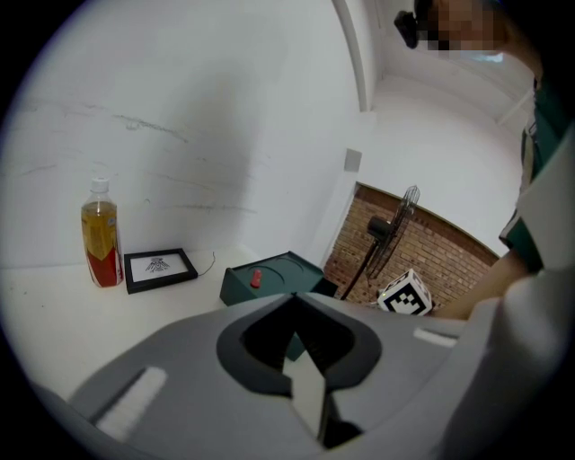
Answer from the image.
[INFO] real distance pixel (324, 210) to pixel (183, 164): 47.4 inches
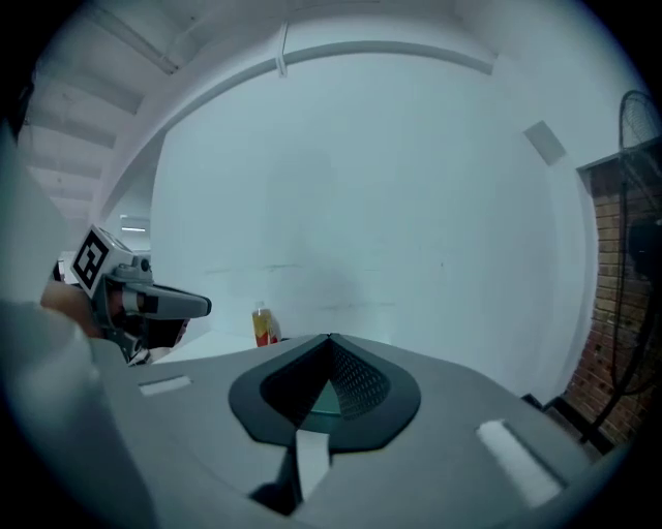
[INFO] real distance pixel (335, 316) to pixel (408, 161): 22.8 inches
